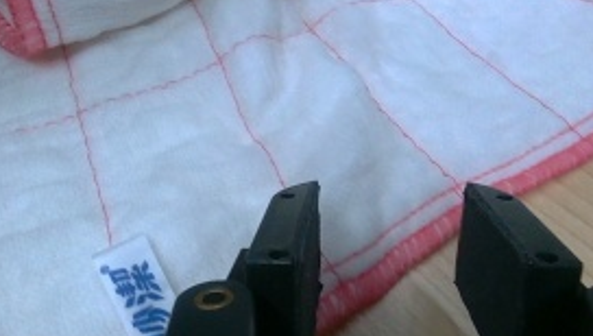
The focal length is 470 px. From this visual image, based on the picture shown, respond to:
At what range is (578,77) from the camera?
6.27 inches

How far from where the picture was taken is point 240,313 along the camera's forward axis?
65mm

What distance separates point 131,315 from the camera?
0.116m

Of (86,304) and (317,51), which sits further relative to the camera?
(317,51)

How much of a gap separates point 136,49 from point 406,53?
9.5 cm

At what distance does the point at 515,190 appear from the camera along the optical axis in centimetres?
13.3

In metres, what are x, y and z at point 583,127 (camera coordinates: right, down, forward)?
(0.093, -0.013, 0.146)

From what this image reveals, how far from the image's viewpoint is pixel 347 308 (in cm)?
11.4

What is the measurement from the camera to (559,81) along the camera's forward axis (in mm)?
158

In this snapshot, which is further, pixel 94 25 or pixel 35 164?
pixel 94 25

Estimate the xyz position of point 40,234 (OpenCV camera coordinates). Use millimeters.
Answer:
(-67, 18, 130)

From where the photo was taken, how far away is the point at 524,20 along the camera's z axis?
0.586 ft

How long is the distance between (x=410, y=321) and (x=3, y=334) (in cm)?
9.6

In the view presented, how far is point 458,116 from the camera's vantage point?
0.493 ft

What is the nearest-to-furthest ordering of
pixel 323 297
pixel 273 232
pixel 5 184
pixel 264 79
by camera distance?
pixel 273 232 < pixel 323 297 < pixel 5 184 < pixel 264 79

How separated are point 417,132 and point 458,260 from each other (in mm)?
49

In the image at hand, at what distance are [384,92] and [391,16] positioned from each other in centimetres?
4.1

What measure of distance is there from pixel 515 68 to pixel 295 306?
0.434 feet

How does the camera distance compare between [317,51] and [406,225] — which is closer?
[406,225]

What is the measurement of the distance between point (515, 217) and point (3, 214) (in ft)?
0.426

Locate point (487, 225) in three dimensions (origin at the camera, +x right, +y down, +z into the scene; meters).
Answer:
(0.035, 0.010, 0.082)

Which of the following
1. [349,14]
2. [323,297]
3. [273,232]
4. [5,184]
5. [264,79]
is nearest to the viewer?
[273,232]

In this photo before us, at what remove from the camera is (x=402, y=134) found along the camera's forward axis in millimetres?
147
